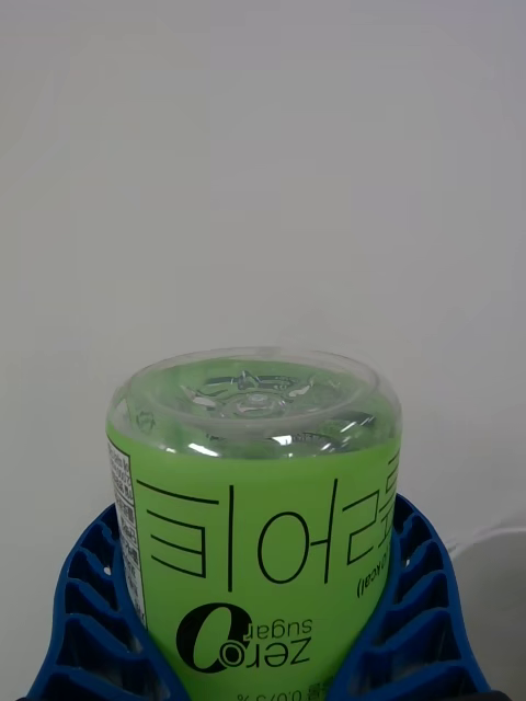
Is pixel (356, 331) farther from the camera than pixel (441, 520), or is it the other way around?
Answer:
pixel (441, 520)
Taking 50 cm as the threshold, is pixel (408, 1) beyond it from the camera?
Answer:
no
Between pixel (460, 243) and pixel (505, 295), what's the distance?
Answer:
5.4 cm
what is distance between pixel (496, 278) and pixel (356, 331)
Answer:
11.4 cm
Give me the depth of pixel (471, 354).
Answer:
31.4 cm
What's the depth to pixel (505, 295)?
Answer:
31.1 cm
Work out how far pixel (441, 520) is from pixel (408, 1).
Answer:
36.6 cm
